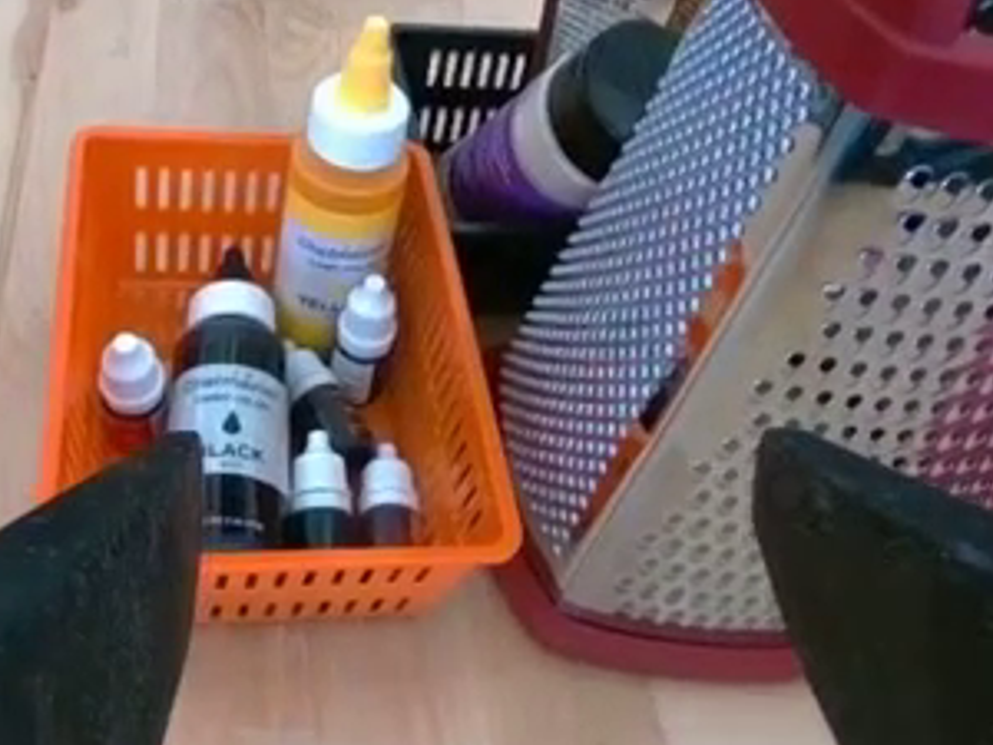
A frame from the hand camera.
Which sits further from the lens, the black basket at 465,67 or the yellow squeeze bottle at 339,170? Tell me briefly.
Probably the black basket.
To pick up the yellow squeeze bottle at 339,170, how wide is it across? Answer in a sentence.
That'd be about 0.033 metres.
